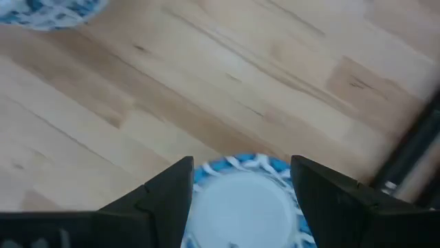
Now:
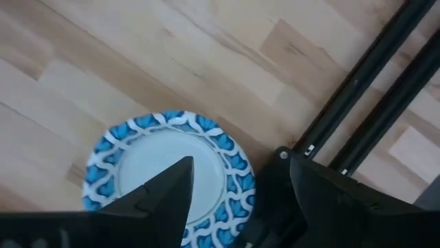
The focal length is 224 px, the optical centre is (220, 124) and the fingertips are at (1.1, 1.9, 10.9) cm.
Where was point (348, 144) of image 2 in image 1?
[436, 180]
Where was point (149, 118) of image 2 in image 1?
[224, 162]
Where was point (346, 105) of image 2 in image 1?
[428, 138]
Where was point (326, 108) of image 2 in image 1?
[405, 141]
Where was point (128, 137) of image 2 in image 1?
[202, 179]
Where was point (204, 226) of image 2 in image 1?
out of view
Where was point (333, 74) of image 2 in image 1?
[404, 104]
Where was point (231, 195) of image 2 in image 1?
[305, 236]
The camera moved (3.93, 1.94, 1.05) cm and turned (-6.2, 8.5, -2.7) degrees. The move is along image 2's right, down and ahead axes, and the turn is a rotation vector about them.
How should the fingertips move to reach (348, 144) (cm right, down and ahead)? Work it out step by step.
Same point in image 1: (436, 180)
Lens distortion: small
Without the rotation = (436, 180) rotated by (6.2, -8.5, 2.7) degrees = (374, 158)
Disparity in x = 374 - 348 = 26 px
Pixels from centre = 374 - 220 = 154 px
Depth = (focal length · move right - pixels from centre · move ahead) / disparity = (224 · 3.93 - 154 · 1.05) / 26 = (880.32 - 161.7) / 26 = 718.62 / 26 = 27.6 cm
Right of the camera ≈ 16.0 cm
Down from the camera ≈ 2.4 cm
Offset = (right, down, depth) - fingertips = (16.0, 2.4, 27.6) - (1.1, 1.9, 10.9) = (14.9, 0.5, 16.7) cm
If I closed now, would that point be between the fingertips? no
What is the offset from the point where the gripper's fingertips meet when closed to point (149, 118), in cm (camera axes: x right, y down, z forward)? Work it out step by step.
Same point in image 1: (224, 162)
Lens distortion: small
Without the rotation = (224, 162) rotated by (6.2, -8.5, 2.7) degrees = (190, 137)
Disparity in x = 190 - 149 = 41 px
Pixels from centre = 190 - 220 = -30 px
Depth = (focal length · move right - pixels from centre · move ahead) / disparity = (224 · 3.93 - (-30) · 1.05) / 41 = (880.32 - (-31.5)) / 41 = 911.82 / 41 = 22.2 cm
Right of the camera = (x - centre x) · depth / focal length = (149 - 220) · 22.2 / 224 = -7.0 cm
Down from the camera = (y - centre y) · depth / focal length = (118 - 124) · 22.2 / 224 = -0.6 cm
Offset = (right, down, depth) - fingertips = (-7.0, -0.6, 22.2) - (1.1, 1.9, 10.9) = (-8.1, -2.5, 11.3) cm
If I closed now, would that point be between the fingertips? no
